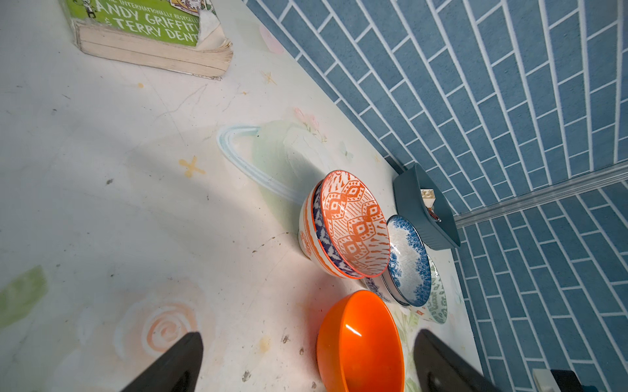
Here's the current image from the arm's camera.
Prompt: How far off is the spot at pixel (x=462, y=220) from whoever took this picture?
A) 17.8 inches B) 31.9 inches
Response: B

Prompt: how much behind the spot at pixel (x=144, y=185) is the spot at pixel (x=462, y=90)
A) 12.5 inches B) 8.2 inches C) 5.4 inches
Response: A

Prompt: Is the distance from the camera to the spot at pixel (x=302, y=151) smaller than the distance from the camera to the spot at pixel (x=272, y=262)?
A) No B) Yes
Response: A

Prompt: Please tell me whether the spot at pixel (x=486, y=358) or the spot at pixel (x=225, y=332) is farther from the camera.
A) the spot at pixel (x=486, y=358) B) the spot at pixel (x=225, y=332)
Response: A

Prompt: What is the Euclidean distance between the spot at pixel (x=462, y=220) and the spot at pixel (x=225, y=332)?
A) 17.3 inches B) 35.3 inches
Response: B

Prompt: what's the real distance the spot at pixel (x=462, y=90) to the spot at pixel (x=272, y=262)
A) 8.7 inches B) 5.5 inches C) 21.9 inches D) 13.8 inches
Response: C

